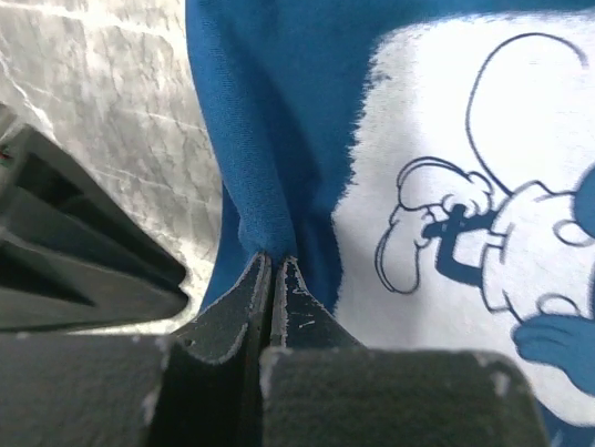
1. What's the distance from my viewpoint to point (x=359, y=214)?
[A] 174 millimeters
[B] 124 millimeters
[C] 341 millimeters
[D] 243 millimeters
A
2. What is the distance between the camera and point (x=551, y=231)?
[A] 102 millimeters
[B] 143 millimeters
B
3. Looking at this photo, what's the depth of point (x=85, y=154)?
[A] 503 millimeters
[B] 242 millimeters
B
4. What's the distance from my viewpoint to point (x=183, y=277)?
[A] 104 millimeters
[B] 184 millimeters
B
5. i need the depth for point (x=592, y=442)
[A] 141 millimeters
[B] 296 millimeters
[C] 68 millimeters
[D] 32 millimeters
A
6. Does point (x=165, y=229) appear closer to the camera than point (x=342, y=280) in this picture?
[A] No
[B] Yes
A
